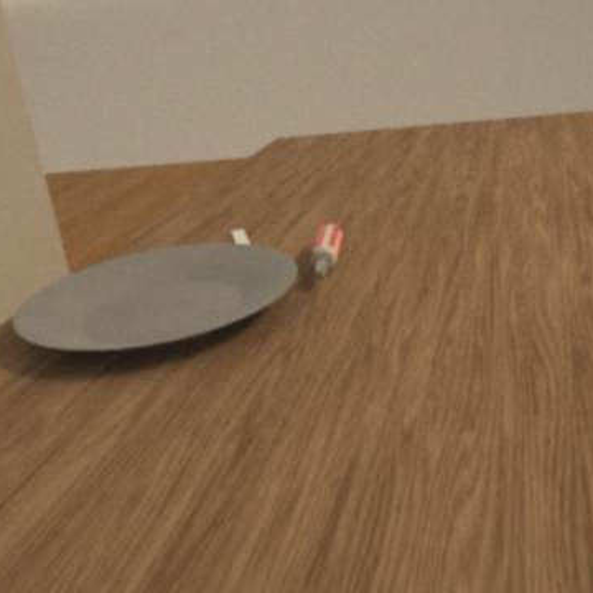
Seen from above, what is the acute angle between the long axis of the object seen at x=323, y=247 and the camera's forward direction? 10°
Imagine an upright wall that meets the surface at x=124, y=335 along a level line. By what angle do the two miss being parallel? 89°
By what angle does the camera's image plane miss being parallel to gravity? 21°
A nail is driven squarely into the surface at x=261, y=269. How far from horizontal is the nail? 65°
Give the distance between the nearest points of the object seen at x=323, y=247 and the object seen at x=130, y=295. 16 millimetres
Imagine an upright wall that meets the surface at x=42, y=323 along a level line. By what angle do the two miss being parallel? 65°
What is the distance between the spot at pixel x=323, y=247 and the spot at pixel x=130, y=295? 179 millimetres
